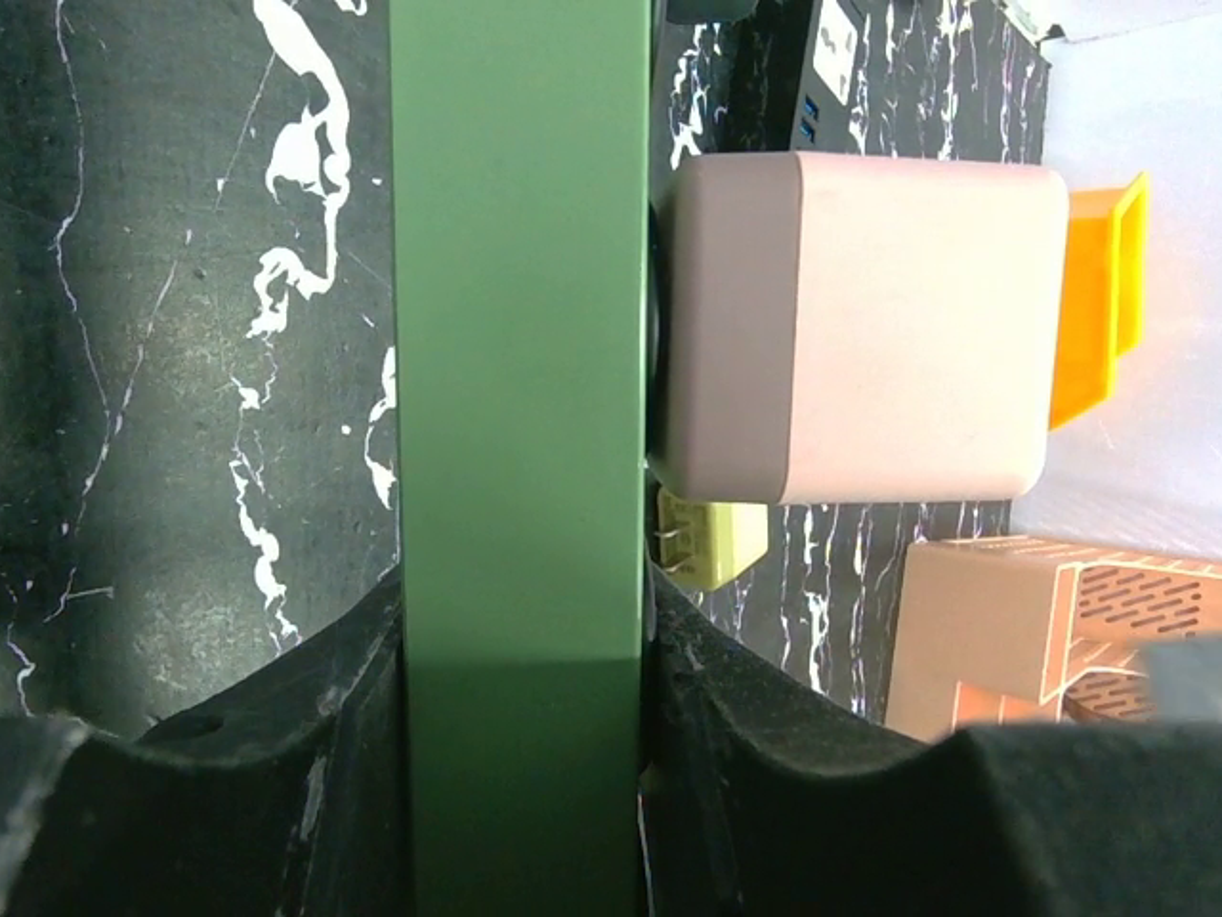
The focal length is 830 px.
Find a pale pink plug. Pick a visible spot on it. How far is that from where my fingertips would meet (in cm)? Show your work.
Where the fingertips would meet: pixel (533, 565), depth ~ 14.9 cm
Pale pink plug: pixel (865, 323), depth ~ 9.7 cm
Forward = object depth - fingertip depth = 9.7 - 14.9 = -5.2 cm
Right of the fingertips ~ 4.0 cm
Down from the fingertips ~ -3.5 cm
Distance = sqrt(forward**2 + right**2 + down**2) = sqrt((-5.2)**2 + 4.0**2 + (-3.5)**2) = 7.4 cm
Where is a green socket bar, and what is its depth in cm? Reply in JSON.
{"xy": [522, 344], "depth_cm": 9.0}
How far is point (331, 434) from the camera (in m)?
0.214
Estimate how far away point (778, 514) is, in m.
0.403
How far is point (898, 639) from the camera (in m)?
0.548
